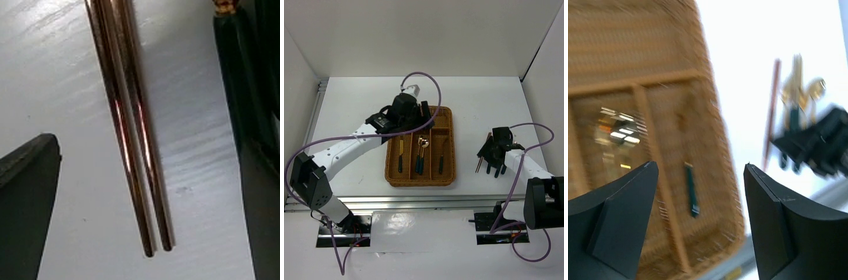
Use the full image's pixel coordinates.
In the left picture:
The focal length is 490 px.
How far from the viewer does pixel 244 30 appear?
5.41 inches

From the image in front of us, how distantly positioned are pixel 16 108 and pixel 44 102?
0.50 inches

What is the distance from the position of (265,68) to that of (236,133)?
0.080ft

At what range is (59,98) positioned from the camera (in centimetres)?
17.8

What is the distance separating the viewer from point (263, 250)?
0.117m

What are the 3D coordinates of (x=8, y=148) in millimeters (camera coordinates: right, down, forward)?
(-52, 3, 198)

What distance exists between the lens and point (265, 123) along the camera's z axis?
0.148m

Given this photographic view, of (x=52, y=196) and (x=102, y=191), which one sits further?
(x=102, y=191)

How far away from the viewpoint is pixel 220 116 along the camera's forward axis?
0.162 meters

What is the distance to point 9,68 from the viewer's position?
17.8 cm

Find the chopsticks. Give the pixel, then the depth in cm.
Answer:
[112, 38], 15.7 cm

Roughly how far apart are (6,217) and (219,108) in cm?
8.1

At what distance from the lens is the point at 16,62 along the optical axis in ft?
0.575

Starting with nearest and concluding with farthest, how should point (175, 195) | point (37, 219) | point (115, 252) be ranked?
point (37, 219)
point (175, 195)
point (115, 252)

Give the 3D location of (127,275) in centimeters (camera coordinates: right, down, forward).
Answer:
(-0.5, 5.6, 21.4)

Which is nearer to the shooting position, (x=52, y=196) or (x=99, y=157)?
(x=52, y=196)

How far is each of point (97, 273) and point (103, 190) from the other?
45mm

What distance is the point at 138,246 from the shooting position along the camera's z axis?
203mm
